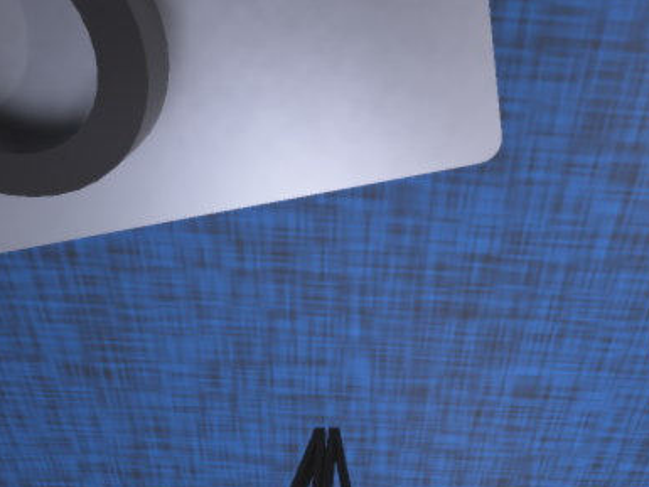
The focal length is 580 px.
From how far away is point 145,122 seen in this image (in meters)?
0.233

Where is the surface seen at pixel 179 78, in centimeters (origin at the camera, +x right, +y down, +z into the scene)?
(-5.7, -6.6, 24.4)

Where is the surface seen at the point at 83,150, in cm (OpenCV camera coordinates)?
(-9.2, -3.5, 23.6)

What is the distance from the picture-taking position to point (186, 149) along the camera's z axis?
0.845ft

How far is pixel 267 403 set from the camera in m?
0.325

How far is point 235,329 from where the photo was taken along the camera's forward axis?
0.302m

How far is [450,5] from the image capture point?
0.220 meters

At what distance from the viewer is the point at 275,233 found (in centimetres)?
27.4

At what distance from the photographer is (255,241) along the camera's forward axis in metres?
0.277

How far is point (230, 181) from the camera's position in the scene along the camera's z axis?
10.34 inches

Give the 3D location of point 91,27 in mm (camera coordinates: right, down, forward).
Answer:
(-79, -74, 214)

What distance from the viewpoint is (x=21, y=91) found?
25.3cm
